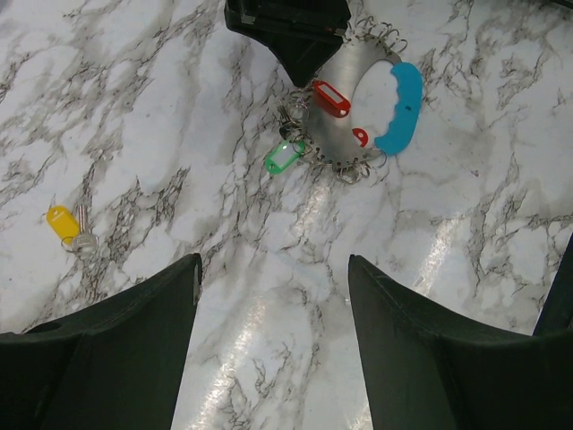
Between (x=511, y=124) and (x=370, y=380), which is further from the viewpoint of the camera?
(x=511, y=124)

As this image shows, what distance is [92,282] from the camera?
0.352 meters

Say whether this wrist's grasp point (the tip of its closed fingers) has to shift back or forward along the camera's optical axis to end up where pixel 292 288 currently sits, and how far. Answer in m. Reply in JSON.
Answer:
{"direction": "forward", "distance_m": 0.194}

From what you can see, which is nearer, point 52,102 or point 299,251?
point 299,251

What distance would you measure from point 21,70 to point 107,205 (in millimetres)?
211

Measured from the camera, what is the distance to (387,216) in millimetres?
357

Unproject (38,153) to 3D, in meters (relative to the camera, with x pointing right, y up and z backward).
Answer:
(-0.279, 0.073, -0.387)

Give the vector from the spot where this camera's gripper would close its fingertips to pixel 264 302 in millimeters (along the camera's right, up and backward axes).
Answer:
(-17, -62, -192)

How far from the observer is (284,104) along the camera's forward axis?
1.281ft

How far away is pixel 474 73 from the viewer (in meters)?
0.391

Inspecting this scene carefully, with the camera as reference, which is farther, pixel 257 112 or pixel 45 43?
pixel 45 43

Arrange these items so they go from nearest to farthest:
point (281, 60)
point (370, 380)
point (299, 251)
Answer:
point (370, 380) → point (281, 60) → point (299, 251)

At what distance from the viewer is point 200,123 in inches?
15.30

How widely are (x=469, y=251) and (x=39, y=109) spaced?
49.6 cm

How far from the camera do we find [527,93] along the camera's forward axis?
383mm

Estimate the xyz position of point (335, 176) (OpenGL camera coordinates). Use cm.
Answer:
(4.9, 4.5, -36.9)

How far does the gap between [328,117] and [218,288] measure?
214 millimetres

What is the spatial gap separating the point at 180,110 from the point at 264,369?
0.946ft

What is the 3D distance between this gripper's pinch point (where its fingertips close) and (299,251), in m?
0.204

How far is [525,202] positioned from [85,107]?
1.606 ft

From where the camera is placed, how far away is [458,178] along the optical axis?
364 mm

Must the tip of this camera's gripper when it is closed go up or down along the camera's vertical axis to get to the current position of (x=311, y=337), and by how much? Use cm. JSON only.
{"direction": "down", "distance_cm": 9.3}

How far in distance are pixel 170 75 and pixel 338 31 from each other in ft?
0.701

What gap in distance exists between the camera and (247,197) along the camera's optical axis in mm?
367

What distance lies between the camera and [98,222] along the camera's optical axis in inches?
14.41

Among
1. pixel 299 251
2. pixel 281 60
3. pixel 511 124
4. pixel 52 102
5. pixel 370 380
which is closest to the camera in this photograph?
pixel 370 380

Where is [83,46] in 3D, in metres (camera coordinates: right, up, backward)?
(-0.247, 0.209, -0.418)
